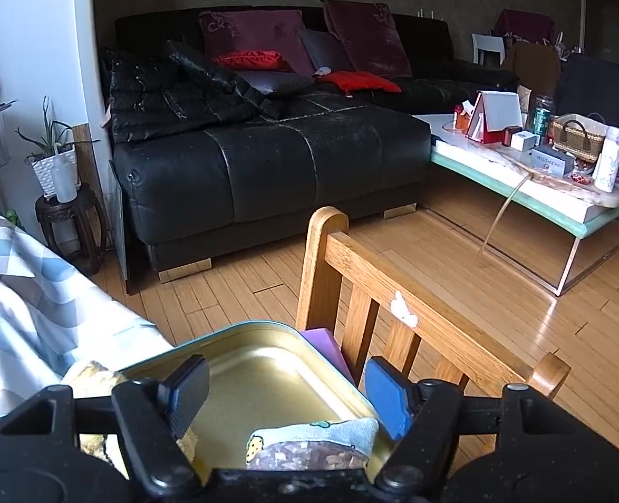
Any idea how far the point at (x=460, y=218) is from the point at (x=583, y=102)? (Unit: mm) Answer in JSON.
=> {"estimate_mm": 1825}
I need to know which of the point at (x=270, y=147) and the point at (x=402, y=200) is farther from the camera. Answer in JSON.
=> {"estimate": "point at (x=402, y=200)"}
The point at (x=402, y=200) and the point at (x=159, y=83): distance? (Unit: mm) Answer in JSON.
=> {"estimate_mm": 893}
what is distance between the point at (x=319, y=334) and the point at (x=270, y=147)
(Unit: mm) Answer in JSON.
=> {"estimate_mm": 772}
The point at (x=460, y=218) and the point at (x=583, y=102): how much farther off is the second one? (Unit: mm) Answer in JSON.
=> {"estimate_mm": 750}
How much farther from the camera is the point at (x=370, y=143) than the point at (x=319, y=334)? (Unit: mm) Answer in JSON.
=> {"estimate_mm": 829}
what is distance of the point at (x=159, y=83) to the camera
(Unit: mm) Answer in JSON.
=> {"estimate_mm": 1056}
